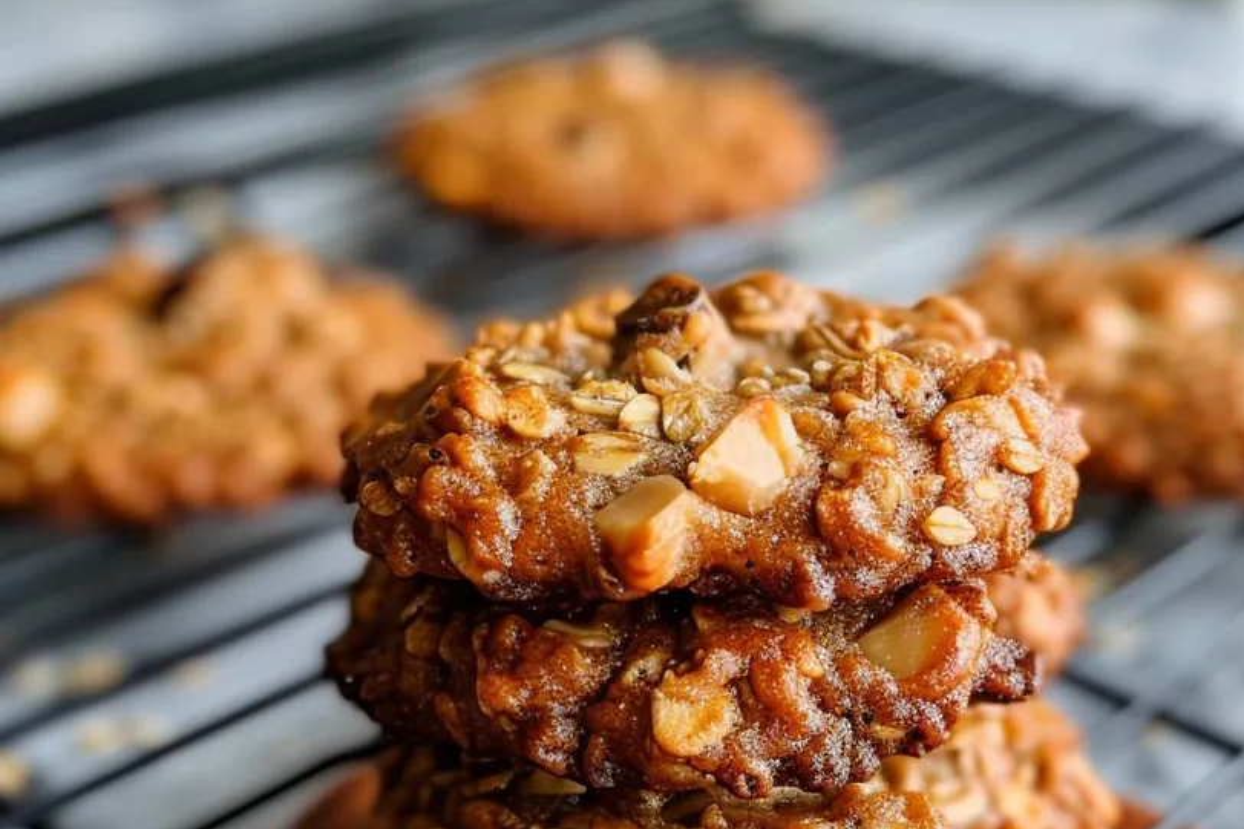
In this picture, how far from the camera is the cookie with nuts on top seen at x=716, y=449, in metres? 0.268 m from the camera.
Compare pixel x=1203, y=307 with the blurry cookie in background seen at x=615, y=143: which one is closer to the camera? Pixel x=1203, y=307 is in front.
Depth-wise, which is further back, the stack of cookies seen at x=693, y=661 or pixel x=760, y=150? Pixel x=760, y=150 is the more distant one.
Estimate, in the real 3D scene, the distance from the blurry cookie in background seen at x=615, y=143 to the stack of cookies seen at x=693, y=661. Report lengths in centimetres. Close to 23.6 cm.
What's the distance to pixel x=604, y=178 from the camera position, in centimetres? Looks like 48.0 cm.
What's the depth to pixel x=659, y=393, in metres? I'd estimate 0.279 m.
